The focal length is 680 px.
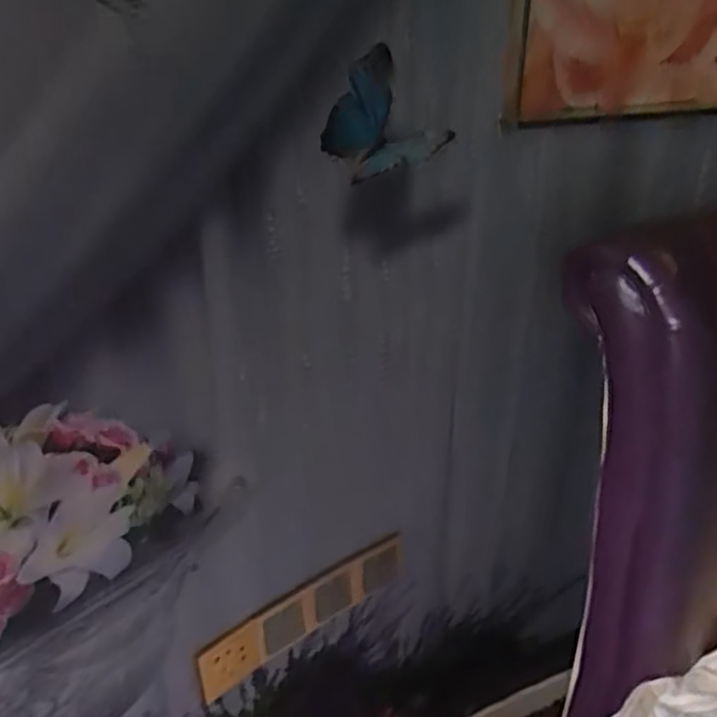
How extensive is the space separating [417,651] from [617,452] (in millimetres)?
529

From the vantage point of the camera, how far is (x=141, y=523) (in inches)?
27.76

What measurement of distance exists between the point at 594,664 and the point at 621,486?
0.324 m

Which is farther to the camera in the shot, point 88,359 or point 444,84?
point 444,84

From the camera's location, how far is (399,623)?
1130 mm

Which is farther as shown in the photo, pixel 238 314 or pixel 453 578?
pixel 453 578

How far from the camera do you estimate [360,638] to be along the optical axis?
107.7 cm

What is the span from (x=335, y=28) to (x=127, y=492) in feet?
1.632

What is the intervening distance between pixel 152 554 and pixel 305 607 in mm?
287

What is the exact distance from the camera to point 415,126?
789 mm

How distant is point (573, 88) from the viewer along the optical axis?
869 mm

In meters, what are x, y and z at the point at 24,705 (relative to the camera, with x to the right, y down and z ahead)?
(-0.329, 0.341, 0.664)

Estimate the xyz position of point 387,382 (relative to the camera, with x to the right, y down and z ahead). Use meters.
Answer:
(0.038, 0.032, 0.886)

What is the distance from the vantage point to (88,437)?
62.1cm

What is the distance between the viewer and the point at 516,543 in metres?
1.227

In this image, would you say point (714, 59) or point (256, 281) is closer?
point (256, 281)

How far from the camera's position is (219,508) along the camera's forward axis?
77.6 cm

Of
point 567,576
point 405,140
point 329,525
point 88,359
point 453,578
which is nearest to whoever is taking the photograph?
point 88,359

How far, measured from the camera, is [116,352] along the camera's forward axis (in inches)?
25.13

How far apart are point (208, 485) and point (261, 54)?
0.446 meters

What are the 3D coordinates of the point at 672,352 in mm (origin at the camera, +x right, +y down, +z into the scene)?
(374, -7, 805)

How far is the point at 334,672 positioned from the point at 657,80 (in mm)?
999

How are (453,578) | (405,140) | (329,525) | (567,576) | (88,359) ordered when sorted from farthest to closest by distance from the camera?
(567,576)
(453,578)
(329,525)
(405,140)
(88,359)
